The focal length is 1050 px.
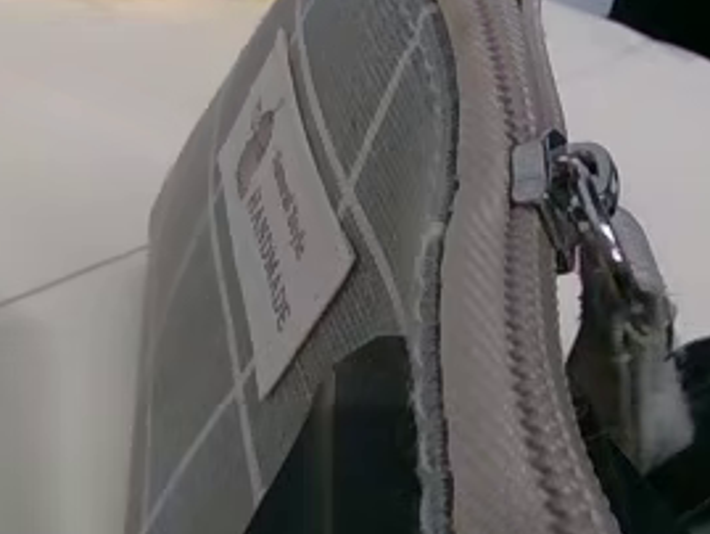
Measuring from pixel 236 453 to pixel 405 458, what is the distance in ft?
0.21

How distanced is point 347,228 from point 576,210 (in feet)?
0.13

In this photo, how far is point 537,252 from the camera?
3.26 inches

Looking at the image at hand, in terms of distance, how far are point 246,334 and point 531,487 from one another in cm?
7.8

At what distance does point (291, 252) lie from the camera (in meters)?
0.13

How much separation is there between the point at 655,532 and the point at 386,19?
0.08 metres

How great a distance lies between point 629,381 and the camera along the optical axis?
8.7cm

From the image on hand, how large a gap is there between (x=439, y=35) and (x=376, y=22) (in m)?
0.02

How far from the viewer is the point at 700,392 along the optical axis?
10.3 cm

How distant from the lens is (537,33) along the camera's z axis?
11.1 cm

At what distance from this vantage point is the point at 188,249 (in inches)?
6.86

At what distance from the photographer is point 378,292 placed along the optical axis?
0.365 feet

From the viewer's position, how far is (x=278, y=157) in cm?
14.5

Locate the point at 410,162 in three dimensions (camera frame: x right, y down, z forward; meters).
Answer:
(0.006, -0.011, 0.111)

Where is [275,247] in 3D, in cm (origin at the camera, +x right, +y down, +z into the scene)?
(-1.0, -0.2, 13.7)

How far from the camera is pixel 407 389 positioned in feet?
0.25

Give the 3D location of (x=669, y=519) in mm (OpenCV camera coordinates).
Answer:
(20, 16, 68)
